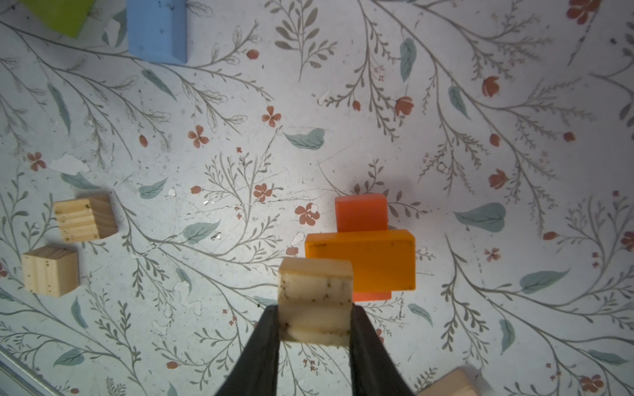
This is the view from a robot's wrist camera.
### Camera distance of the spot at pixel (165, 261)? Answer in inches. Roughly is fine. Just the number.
7

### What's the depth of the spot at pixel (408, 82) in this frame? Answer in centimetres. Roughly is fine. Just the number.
14

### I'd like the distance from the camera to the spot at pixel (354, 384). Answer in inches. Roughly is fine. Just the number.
3

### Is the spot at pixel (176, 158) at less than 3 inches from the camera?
no

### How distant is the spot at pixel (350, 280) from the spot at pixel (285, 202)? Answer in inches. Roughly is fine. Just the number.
3

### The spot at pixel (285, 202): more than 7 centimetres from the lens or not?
yes

